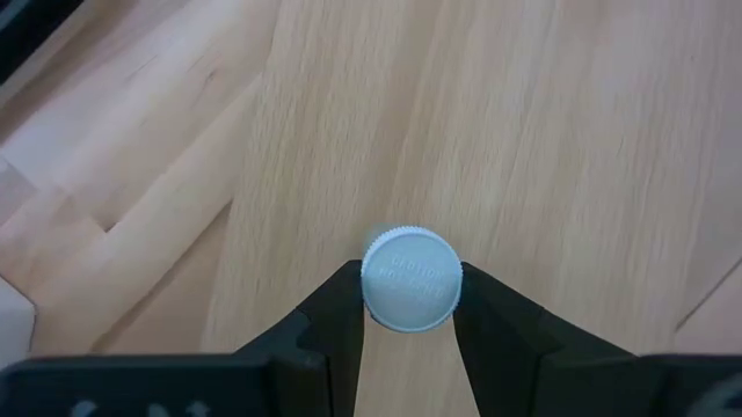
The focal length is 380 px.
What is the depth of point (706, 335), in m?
0.203
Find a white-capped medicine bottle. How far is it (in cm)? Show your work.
Location: (410, 279)
Endpoints: (412, 226), (412, 333)
Apparent size = 333 − 226 = 107 px
True size ≈ 2.7 cm
Depth = focal length × true size ÷ apparent size = 380 × 2.7 ÷ 107 = 9.6 cm
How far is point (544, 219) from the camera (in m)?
0.159
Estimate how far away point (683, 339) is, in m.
0.203
